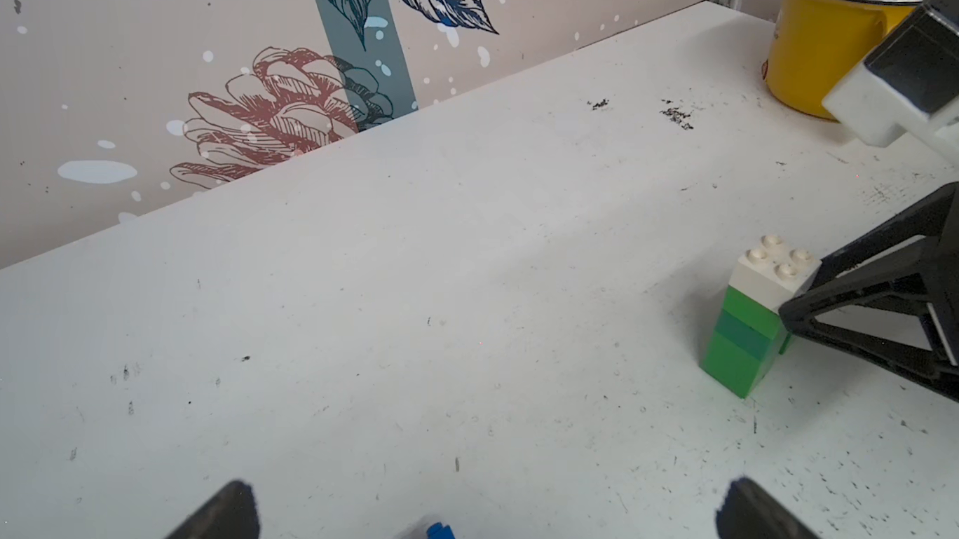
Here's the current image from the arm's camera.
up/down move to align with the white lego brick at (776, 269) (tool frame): down 4.6 centimetres
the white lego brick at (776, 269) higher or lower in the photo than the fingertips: higher
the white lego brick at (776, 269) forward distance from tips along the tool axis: 15.9 centimetres
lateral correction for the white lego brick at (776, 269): right
